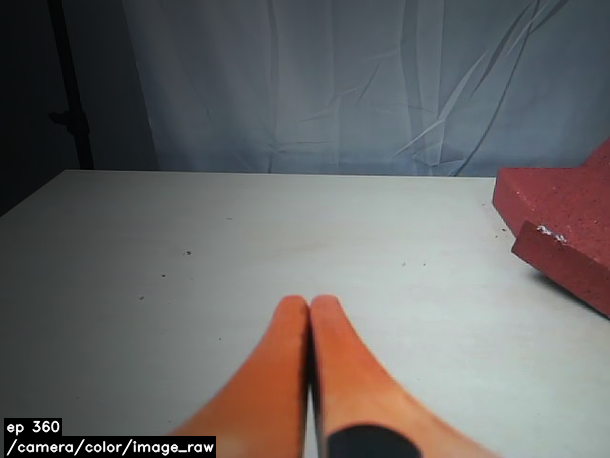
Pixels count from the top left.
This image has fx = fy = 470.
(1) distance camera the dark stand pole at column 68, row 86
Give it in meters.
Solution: 0.710 meters
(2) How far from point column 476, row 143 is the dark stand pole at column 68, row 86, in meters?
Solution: 0.614 meters
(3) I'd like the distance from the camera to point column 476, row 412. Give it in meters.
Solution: 0.326 meters
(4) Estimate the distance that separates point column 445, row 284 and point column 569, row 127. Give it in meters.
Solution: 0.378 meters
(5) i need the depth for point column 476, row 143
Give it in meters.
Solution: 0.702 meters
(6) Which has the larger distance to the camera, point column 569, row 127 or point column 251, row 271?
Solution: point column 569, row 127
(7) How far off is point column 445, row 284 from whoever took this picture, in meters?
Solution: 0.453 meters
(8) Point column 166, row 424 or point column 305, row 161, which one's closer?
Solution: point column 166, row 424
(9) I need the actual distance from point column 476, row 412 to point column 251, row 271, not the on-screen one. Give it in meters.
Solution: 0.241 meters
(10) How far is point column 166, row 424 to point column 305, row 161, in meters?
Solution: 0.485 meters
